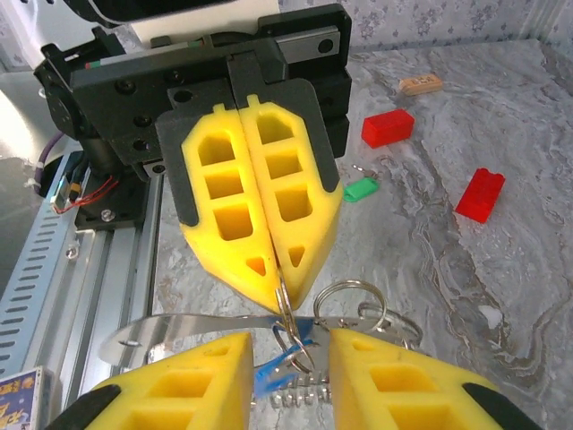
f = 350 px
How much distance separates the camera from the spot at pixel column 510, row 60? I'd say 624 millimetres.
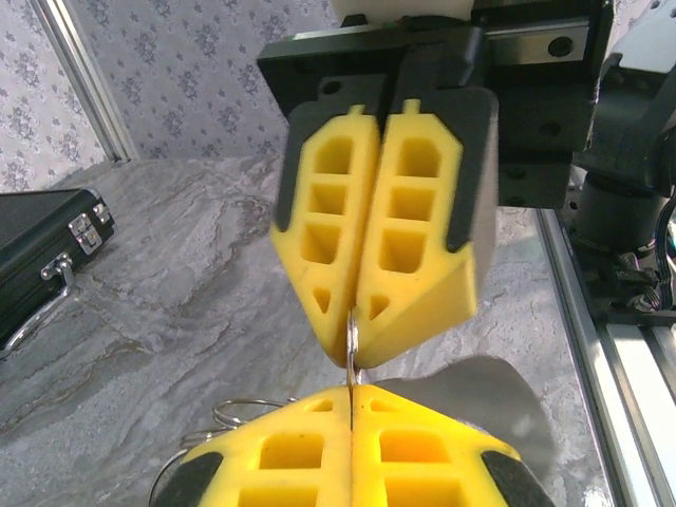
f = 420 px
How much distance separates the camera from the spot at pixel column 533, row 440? I'd say 244 millimetres.
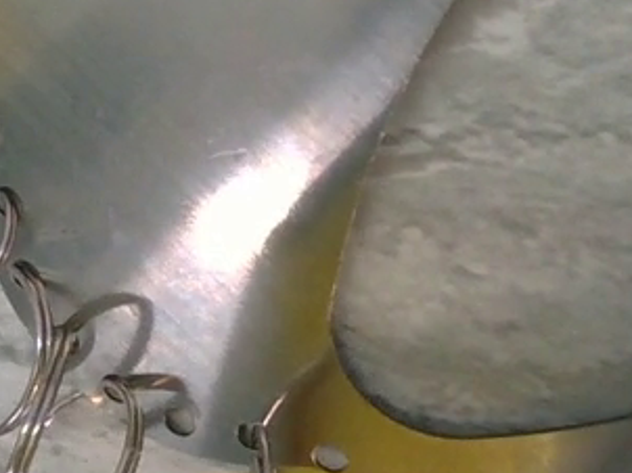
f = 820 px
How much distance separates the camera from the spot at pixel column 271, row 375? I'd say 98 millimetres.
